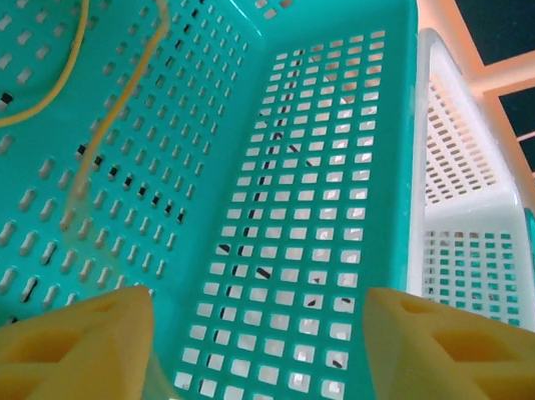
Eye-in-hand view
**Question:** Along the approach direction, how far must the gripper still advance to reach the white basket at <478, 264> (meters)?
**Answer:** It's 0.238 m.

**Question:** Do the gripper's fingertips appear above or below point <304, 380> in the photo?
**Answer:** In the photo, the gripper's fingertips are above point <304, 380>.

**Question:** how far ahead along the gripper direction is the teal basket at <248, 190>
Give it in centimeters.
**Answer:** 12.5 cm ahead.

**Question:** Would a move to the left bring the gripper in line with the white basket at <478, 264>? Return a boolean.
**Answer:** False

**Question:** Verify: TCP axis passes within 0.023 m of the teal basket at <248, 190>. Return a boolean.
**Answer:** False

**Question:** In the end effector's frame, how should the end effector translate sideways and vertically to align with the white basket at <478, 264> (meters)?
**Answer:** Move the gripper 0.224 m to the right and 0.193 m down.

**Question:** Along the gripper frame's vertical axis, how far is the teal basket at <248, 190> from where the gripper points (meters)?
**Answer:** For the arm to point straight at the teal basket at <248, 190>, its up/down shift in the gripper frame is 0.042 m down.

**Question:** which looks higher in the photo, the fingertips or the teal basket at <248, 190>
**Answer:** The teal basket at <248, 190> is higher in the photo.

